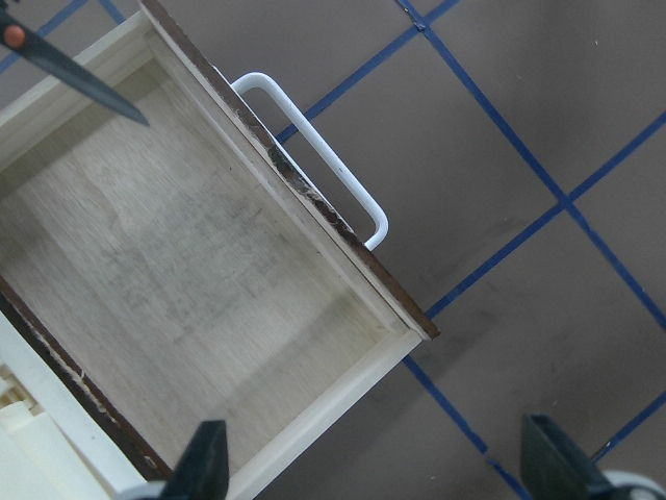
Move the end effector until it points at the blade at pixel (37, 51) — how far in each direction, sideways and vertical? Answer in inches. Format: JSON Count right and down as positive.
Answer:
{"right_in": -6.3, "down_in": -5.9}
Move the end effector until it points at the white handle at pixel (253, 80) — how far in each direction, sideways and vertical? Answer in inches. Format: JSON Count right and down as positive.
Answer:
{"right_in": -3.0, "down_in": -6.7}
What is the projected distance from the fingertips to the white handle at pixel (253, 80) along the approach direction? Answer in inches. Format: JSON
Answer:
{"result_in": 9.1}
The blade at pixel (37, 51) — how far ahead of the fingertips along the approach axis? Answer in inches. Format: JSON
Answer:
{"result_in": 3.7}
